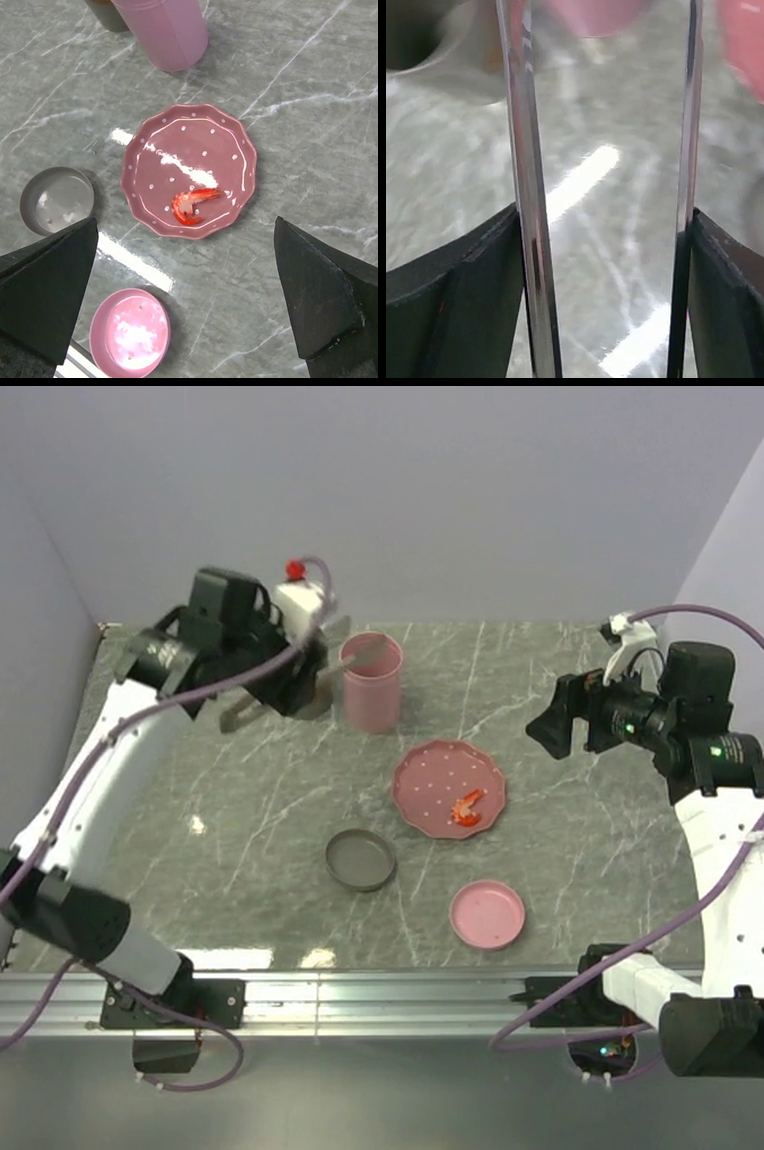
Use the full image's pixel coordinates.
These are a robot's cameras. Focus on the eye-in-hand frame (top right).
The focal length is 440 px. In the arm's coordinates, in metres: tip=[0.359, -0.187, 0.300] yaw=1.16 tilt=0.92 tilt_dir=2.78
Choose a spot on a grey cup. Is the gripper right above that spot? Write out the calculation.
Grey cup: pixel (406, 6)
Where the gripper would land: (637, 188)
Gap right in the picture ≈ -0.196 m
Gap up in the picture ≈ 0.155 m
Picture right, in the arm's axes = (cos(yaw), sin(yaw)) = (cos(1.16), sin(1.16)) = (0.399, 0.917)
Picture up, in the arm's axes = (-sin(yaw), cos(yaw)) = (-0.917, 0.399)
Move = gap right × picture right + gap up × picture up = -0.196 × (0.399, 0.917) + 0.155 × (-0.917, 0.399) = (-0.220, -0.118) m
Target = tip + move = (0.359, -0.187) + (-0.220, -0.118) = (0.139, -0.305) m
Distance to move = √((-0.220)² + (-0.118)²) = 0.250 m
Lined up (within 0.02 m)? 0.250 ≥ 0.02, so no
